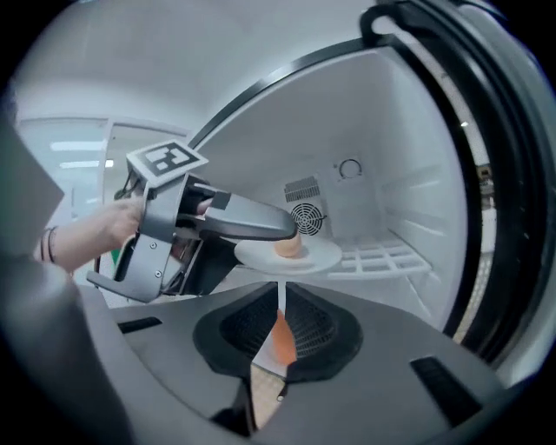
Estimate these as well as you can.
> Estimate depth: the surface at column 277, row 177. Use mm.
338 mm
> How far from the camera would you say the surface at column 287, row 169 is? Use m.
0.320 m
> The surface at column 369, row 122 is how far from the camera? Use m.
0.134 m
